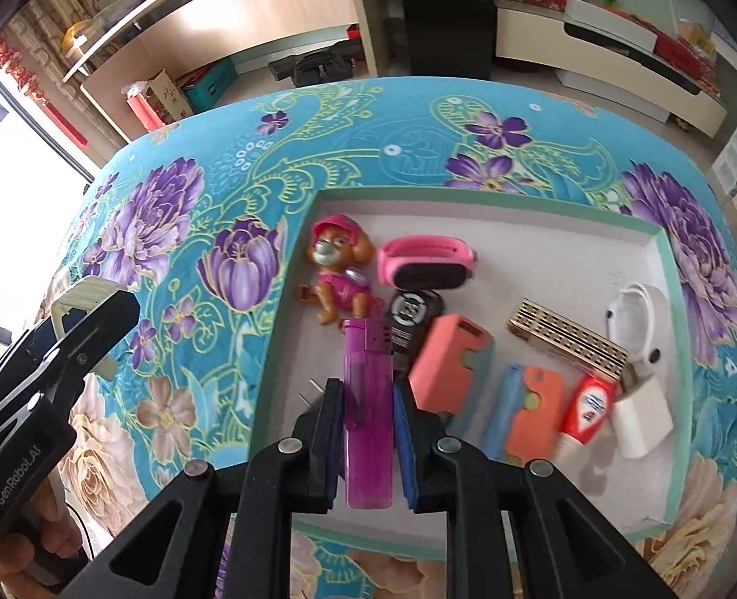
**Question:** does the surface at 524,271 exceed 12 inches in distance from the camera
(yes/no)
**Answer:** no

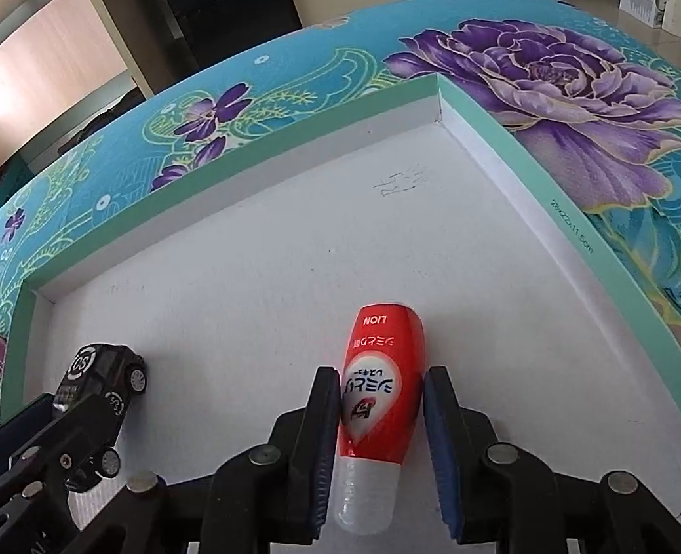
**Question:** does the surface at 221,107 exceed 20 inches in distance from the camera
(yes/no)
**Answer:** no

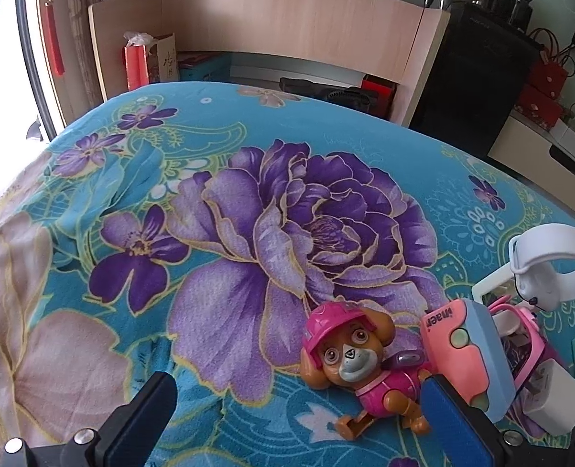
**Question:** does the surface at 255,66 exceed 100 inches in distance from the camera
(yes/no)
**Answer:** no

